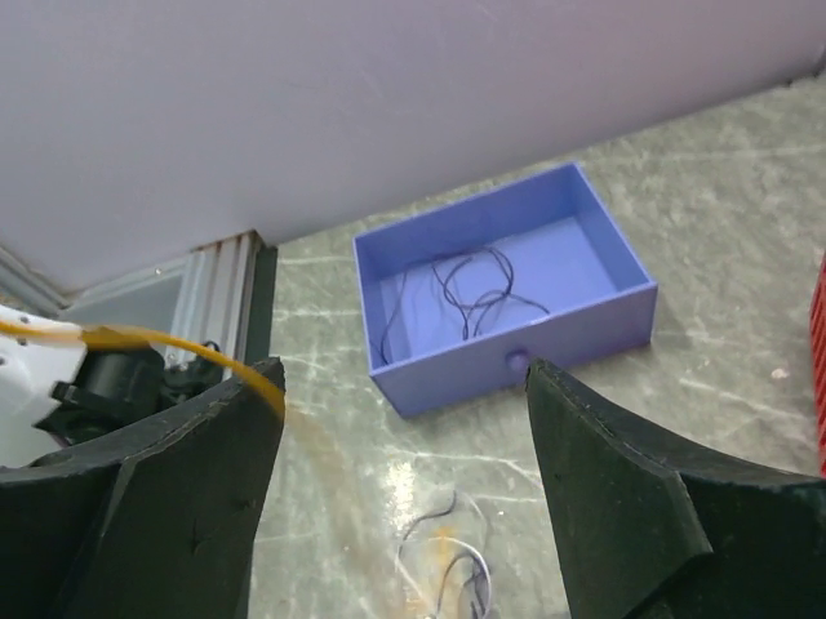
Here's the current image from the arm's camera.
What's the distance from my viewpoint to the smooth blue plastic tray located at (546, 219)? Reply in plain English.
Roughly 20.5 in from the viewpoint.
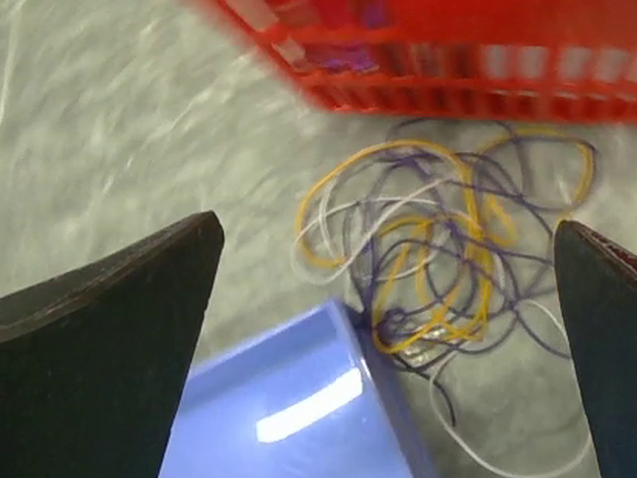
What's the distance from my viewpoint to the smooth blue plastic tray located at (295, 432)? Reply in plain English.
Roughly 11.7 in from the viewpoint.
